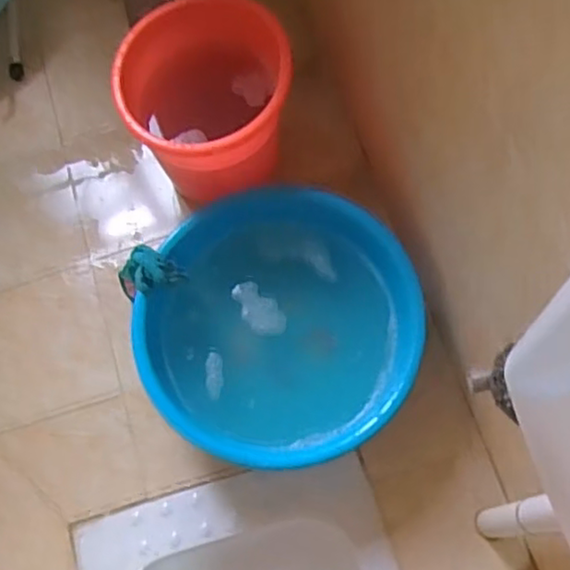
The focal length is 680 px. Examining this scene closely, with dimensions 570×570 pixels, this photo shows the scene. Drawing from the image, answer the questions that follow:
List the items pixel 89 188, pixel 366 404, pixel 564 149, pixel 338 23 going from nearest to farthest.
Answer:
1. pixel 564 149
2. pixel 366 404
3. pixel 338 23
4. pixel 89 188

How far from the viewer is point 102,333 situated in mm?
1362

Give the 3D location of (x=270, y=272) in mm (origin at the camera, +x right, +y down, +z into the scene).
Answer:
(-28, -23, 1277)

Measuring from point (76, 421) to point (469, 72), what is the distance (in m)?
0.931

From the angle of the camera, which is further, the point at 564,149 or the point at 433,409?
the point at 433,409

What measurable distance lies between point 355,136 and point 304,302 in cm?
44.1

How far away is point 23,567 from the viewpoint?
118.5cm

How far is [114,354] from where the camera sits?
4.425 ft

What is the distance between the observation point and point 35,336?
1.348 m

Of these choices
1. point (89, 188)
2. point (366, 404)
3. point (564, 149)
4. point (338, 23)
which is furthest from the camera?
point (89, 188)

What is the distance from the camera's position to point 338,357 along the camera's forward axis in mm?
1225

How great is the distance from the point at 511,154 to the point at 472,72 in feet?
0.364

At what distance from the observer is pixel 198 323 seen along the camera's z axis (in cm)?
122.8

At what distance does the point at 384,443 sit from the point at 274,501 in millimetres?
234

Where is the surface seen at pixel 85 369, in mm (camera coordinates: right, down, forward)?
(-403, 171, 1329)

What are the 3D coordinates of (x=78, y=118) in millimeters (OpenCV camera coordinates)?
(-474, -382, 1532)

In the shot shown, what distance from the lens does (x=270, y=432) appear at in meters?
1.174

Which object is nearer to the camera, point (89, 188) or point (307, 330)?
point (307, 330)

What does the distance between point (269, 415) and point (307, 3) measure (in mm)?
839

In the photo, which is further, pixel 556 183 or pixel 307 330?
pixel 307 330

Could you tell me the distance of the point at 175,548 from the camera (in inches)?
47.97

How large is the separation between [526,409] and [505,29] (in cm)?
37.7

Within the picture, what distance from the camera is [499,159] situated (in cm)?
82.4
